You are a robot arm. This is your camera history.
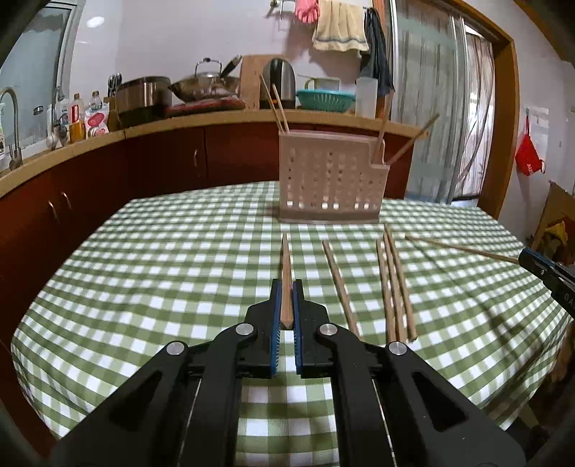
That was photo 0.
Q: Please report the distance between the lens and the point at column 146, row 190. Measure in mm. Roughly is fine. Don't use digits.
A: seven hundred forty-five millimetres
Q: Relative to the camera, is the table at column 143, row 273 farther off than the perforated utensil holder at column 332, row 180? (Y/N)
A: N
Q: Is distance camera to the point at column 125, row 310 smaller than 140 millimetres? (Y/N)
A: N
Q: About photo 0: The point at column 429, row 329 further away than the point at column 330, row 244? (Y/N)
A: N
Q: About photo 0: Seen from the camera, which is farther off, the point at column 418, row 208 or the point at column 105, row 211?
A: the point at column 105, row 211
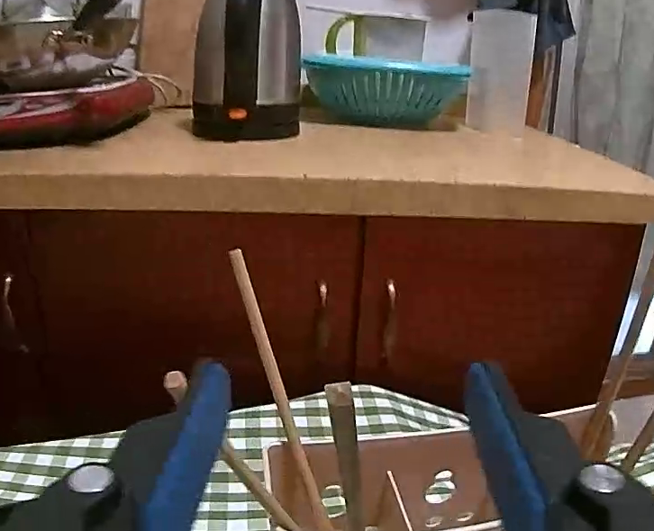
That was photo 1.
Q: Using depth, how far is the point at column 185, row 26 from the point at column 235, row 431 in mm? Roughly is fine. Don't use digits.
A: seven hundred sixty-six millimetres
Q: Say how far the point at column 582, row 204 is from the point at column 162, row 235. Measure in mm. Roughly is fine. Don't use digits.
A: four hundred fifty-eight millimetres
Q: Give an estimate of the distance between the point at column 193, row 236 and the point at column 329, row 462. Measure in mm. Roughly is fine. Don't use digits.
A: three hundred sixty millimetres
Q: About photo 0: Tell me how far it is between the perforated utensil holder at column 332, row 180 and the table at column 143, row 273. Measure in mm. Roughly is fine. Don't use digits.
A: three hundred two millimetres
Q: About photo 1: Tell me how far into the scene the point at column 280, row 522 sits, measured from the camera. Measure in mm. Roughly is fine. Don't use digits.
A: two hundred millimetres
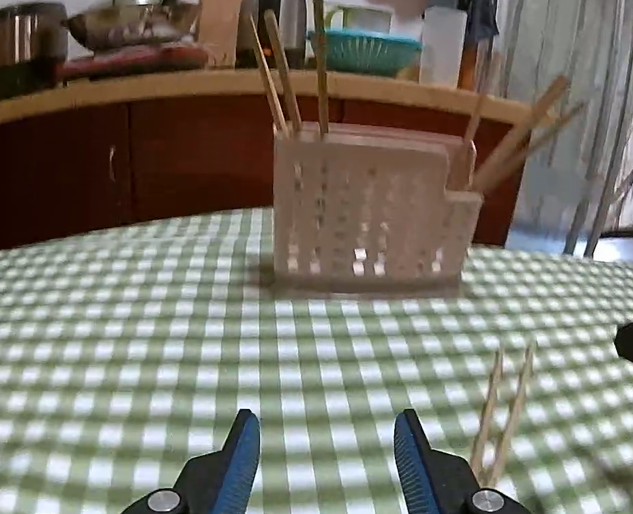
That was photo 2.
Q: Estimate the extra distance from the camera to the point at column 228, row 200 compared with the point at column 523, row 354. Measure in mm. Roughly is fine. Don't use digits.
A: four hundred twenty-two millimetres
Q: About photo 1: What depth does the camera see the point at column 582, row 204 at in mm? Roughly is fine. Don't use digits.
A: five hundred seventy-one millimetres
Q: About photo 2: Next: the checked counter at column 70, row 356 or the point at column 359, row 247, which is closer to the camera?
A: the checked counter at column 70, row 356
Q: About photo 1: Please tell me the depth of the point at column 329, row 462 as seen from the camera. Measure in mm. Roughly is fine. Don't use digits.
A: two hundred fifty-two millimetres
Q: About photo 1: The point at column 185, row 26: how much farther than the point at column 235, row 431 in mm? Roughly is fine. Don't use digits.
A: four hundred fifty-three millimetres
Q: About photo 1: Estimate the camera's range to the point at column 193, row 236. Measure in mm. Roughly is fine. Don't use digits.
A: five hundred sixty-one millimetres
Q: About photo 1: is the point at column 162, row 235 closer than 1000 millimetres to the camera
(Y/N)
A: Y
